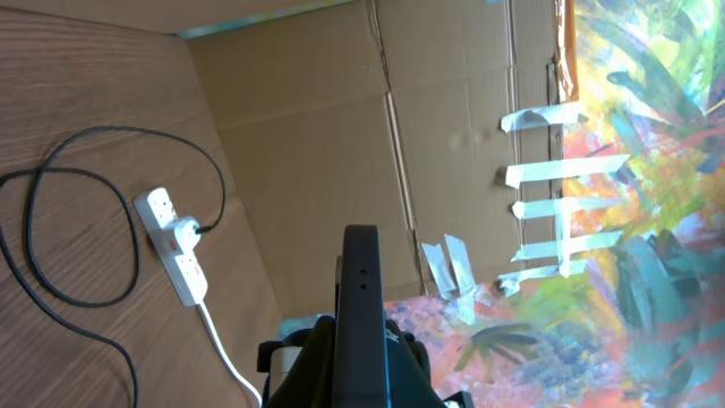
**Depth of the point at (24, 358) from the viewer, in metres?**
0.35 metres.

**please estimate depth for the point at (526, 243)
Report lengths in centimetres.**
105 centimetres.

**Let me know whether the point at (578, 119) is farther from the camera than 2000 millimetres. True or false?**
False.

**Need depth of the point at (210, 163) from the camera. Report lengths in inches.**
33 inches.

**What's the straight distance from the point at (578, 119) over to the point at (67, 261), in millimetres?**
1051 millimetres.

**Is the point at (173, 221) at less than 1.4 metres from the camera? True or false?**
True.

